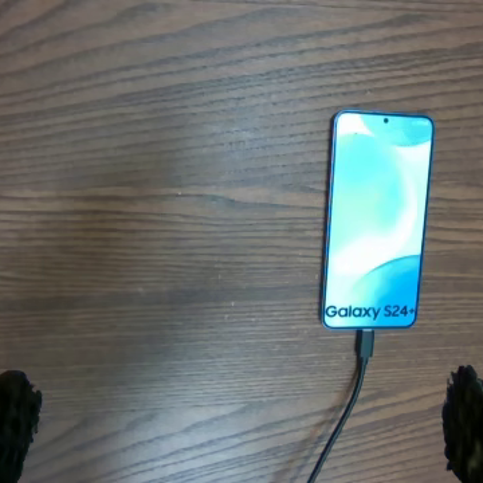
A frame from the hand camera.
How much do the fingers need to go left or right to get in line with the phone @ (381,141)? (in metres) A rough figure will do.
0.10 meters to the right
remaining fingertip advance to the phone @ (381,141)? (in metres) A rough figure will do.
approximately 0.24 meters
